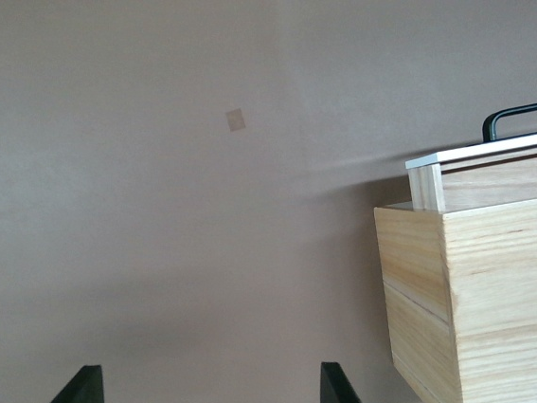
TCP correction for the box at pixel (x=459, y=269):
229 millimetres to the right / 8 millimetres up
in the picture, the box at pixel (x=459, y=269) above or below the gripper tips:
above
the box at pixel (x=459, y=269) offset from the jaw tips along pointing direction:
195 millimetres
